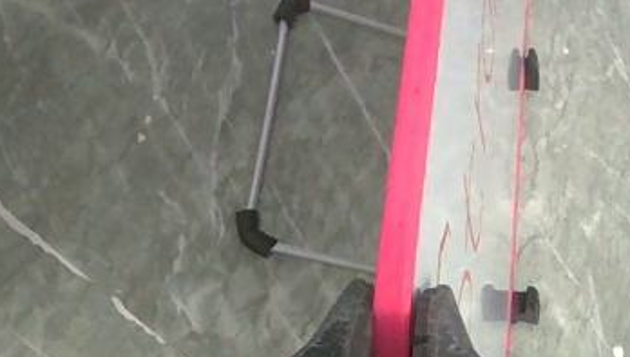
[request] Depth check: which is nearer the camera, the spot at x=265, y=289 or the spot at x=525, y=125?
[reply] the spot at x=265, y=289
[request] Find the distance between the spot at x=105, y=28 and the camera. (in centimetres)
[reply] 40.6 cm
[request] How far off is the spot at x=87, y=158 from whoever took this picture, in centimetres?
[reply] 37.8 cm
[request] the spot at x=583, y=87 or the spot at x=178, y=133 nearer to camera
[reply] the spot at x=178, y=133
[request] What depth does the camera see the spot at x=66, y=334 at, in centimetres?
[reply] 34.6 cm
